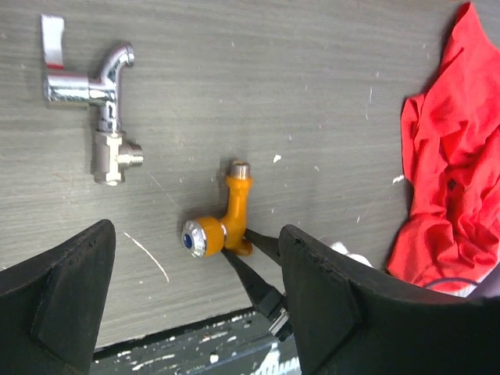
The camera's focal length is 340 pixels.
To have a horizontal scan of the image reach the orange-yellow faucet at (211, 234) only after the silver faucet at (73, 90), should it begin at the right or left edge?
Left.
If the picture were rotated 90 degrees to the right, would the orange-yellow faucet at (211, 234) sit above or below the silver faucet at (73, 90)?
Below.
Viewing this photo on a small screen that starts at the top and scrolls down, which of the orange-yellow faucet at (211, 234) or the silver faucet at (73, 90) comes into view first?
The silver faucet.
